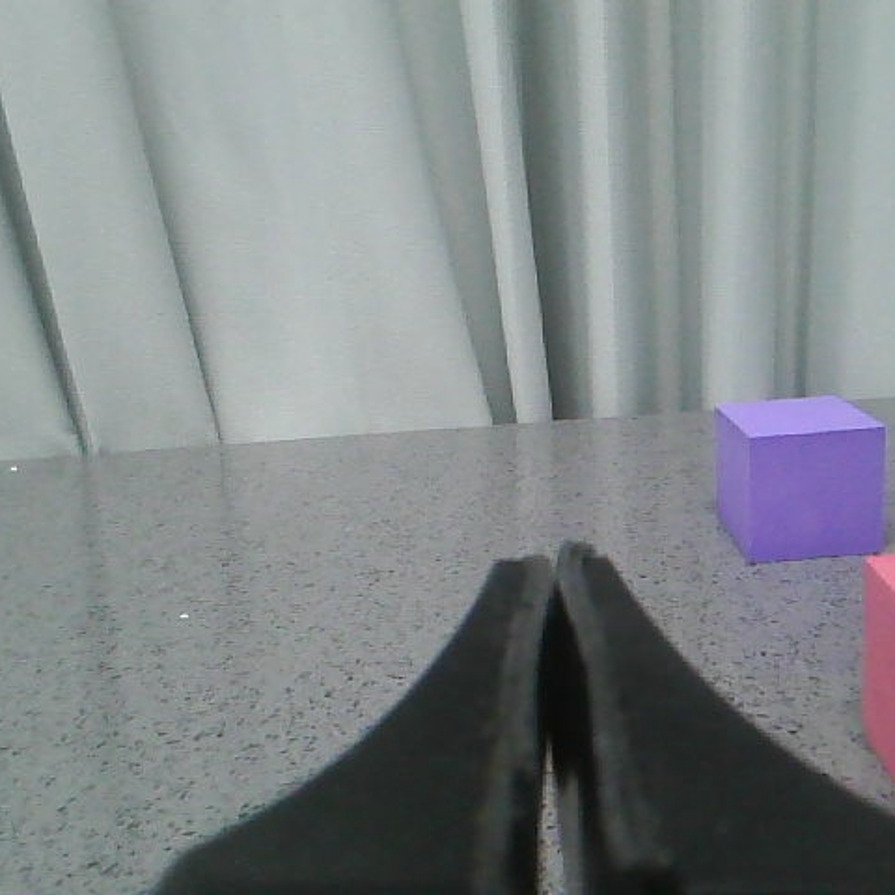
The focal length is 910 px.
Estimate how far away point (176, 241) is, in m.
0.642
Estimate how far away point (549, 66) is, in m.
0.635
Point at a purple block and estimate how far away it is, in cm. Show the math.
Pixel: (798, 457)
Endpoints: (719, 482), (883, 474)
Size in the image = √((883 − 719)² + (482 − 474)²) = 164 px
Real size ≈ 7.7 cm
Depth = focal length × real size / size in the image = 910 × 7.7 / 164 = 42.7 cm
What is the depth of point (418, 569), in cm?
43.0
